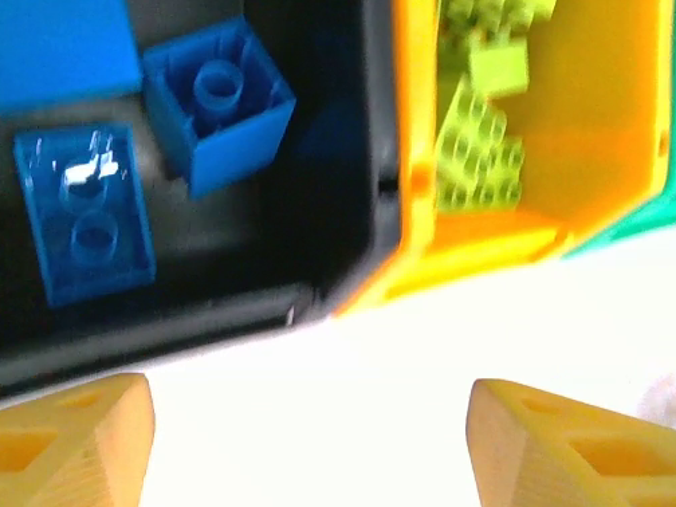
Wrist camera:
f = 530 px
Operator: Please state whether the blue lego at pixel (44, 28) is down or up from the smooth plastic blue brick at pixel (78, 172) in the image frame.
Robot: up
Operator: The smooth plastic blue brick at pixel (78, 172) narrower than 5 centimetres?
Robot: yes
